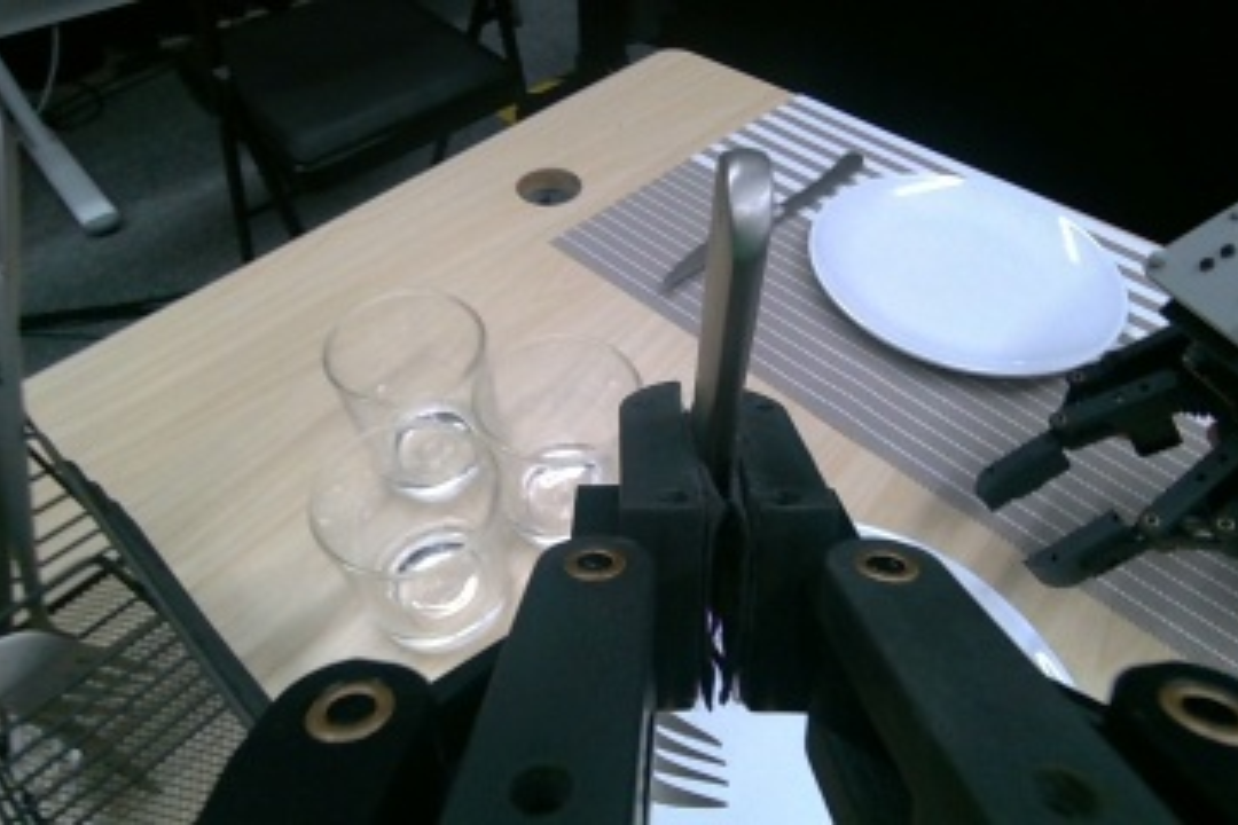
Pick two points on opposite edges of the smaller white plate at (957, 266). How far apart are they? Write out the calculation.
Real size ≈ 20.0 cm
Opposite edges: (817, 224), (1123, 326)
Size in pixels = √((1123 - 817)² + (326 - 224)²) = 323 px
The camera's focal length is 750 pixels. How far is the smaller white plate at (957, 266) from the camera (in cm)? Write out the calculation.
Depth = focal length × real size / size in pixels = 750 × 20.0 / 323 = 46.4 cm
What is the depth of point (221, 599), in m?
0.35
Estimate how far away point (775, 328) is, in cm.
47.3
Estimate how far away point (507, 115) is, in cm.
176.2
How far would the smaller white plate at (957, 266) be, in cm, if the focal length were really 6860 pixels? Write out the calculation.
Depth = focal length × real size / size in pixels = 6860 × 20.0 / 323 = 424.8 cm
